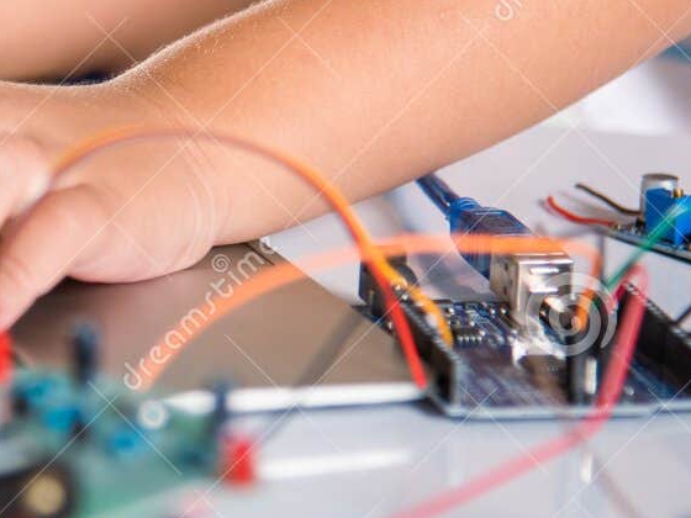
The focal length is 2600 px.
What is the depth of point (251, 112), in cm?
61.7
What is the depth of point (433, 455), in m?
0.53
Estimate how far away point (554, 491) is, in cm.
51.7
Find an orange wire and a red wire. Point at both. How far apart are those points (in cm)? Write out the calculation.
Orange wire: pixel (344, 253), depth: about 62.0 cm
Red wire: pixel (473, 485), depth: about 51.9 cm
Difference in the image plane: about 4.4 cm
Depth difference = 62.0 - 51.9 = 10.1 cm
Total distance = sqrt(difference in the image plane^2 + depth difference^2) = sqrt(4.4^2 + 10.1^2) = 11.0 cm
